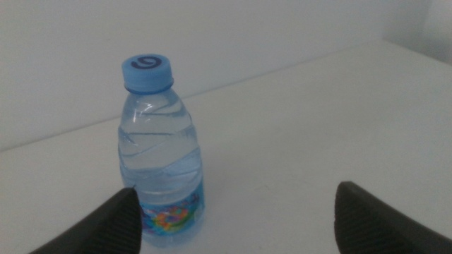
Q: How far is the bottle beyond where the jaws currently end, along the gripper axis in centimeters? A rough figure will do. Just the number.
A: 11
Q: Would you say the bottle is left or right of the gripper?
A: left
